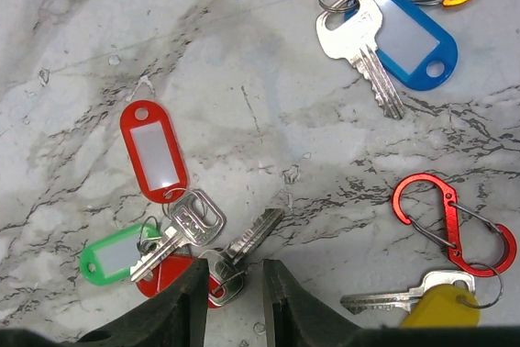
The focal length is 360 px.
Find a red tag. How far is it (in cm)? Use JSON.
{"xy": [152, 150], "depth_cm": 16.7}
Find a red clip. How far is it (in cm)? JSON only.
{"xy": [452, 219], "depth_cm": 13.9}
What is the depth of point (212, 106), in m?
0.16
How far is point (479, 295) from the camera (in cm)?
14.3
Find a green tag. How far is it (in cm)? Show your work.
Location: (112, 259)
Edges: (111, 234), (129, 272)
Size in pixels = sqrt((129 - 111)^2 + (272 - 234)^2) = 42 px
Physical size ≈ 2.1 cm
Depth = focal length * physical size / size in pixels = 360 * 2.1 / 42 = 18.0 cm
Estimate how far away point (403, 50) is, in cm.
13.9
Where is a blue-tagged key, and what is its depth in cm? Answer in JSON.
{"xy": [388, 39], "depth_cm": 13.9}
